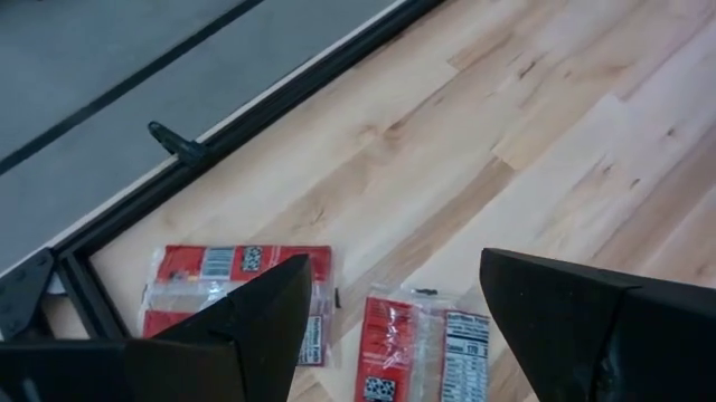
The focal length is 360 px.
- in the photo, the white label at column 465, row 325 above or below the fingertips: below
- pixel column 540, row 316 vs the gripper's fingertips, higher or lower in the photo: lower
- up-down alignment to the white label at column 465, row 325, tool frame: down by 13.4 cm
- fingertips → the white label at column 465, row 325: 20.8 cm
